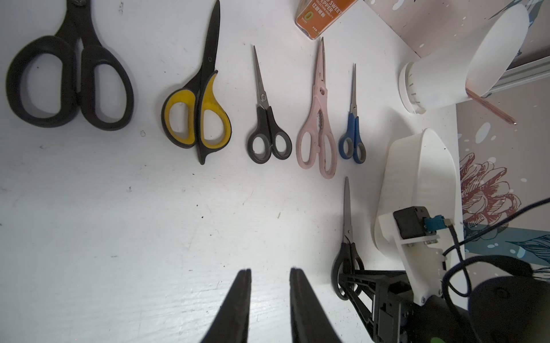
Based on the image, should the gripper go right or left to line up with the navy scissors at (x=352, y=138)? right
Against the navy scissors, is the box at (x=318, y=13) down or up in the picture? up
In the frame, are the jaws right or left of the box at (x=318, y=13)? left
